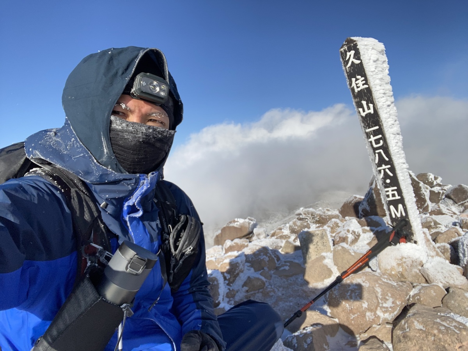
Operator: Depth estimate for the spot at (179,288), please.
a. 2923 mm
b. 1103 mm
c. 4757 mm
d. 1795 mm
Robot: b. 1103 mm
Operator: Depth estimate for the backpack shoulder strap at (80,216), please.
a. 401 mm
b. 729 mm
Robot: b. 729 mm
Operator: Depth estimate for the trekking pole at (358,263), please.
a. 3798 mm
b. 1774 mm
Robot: b. 1774 mm
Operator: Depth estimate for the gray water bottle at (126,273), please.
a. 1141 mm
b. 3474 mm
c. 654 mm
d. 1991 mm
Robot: c. 654 mm
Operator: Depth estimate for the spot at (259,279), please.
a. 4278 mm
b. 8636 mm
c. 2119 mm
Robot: c. 2119 mm
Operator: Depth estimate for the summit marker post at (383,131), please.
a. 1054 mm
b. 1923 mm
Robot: b. 1923 mm
